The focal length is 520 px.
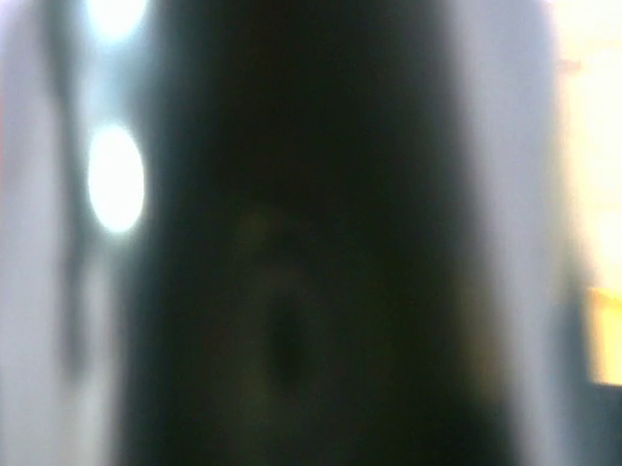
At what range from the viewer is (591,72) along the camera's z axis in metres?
0.361

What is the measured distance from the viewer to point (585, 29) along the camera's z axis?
0.383 m

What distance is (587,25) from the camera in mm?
384

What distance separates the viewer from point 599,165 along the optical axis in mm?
324

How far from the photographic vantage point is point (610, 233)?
0.988ft

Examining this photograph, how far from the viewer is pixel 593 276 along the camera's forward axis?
29.0 cm

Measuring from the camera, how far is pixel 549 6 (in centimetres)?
40.1

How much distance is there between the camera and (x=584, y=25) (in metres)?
0.384

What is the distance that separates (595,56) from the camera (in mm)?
368
